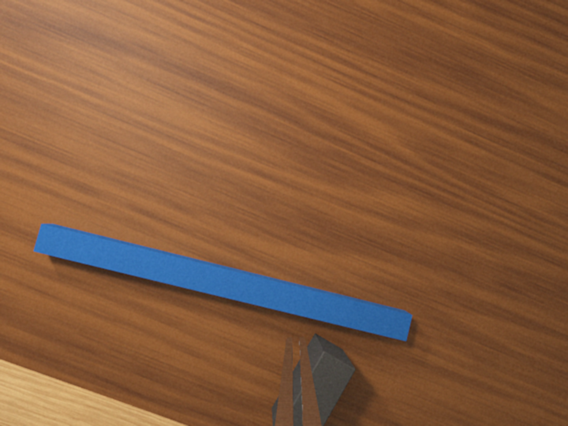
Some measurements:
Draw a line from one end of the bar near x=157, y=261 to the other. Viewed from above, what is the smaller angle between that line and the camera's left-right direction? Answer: Roughly 14 degrees
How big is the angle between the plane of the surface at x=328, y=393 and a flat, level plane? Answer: Roughly 0 degrees
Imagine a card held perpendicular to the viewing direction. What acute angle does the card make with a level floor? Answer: Roughly 4 degrees
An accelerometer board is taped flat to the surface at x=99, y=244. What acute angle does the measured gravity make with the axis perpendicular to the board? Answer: Roughly 0 degrees
